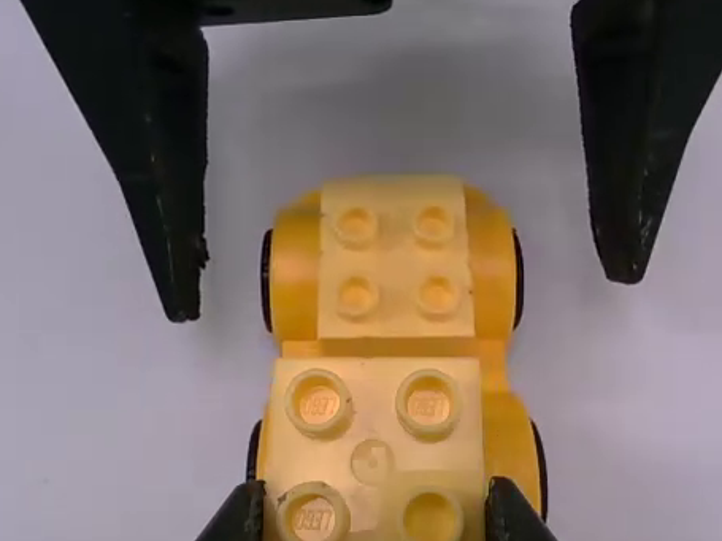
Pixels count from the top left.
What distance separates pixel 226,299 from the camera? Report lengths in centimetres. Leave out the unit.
17.0
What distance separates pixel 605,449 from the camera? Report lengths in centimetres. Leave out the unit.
15.0
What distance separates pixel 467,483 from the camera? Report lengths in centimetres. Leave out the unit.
8.9
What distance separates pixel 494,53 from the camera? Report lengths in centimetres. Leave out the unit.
20.6
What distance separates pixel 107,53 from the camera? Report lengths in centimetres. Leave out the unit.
11.3
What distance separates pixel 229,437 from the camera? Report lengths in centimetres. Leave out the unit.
15.3
